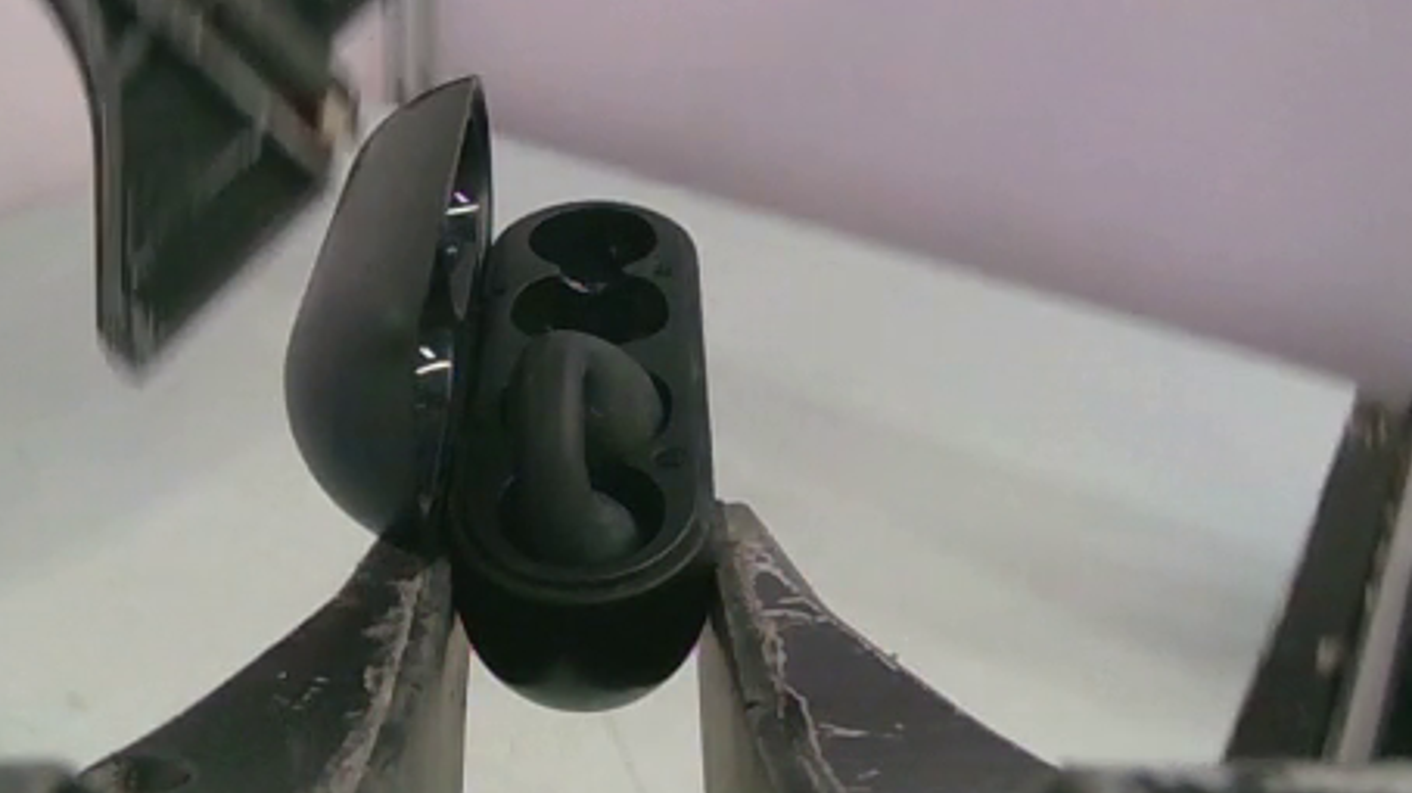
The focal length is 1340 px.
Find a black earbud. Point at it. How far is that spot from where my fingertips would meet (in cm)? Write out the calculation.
Where the fingertips would meet: at (596, 526), depth ≈ 14.9 cm
Black earbud: at (586, 408), depth ≈ 12.4 cm
Ahead = object depth − fingertip depth = 12.4 − 14.9 = -2.5 cm
Right of the fingertips ≈ -0.1 cm
Down from the fingertips ≈ -1.4 cm
Total distance = √(ahead² + right² + down²) = √((-2.5)² + (-0.1)² + (-1.4)²) = 2.9 cm
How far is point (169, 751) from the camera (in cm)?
8.0
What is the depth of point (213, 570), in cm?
50.8
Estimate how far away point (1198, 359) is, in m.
0.730
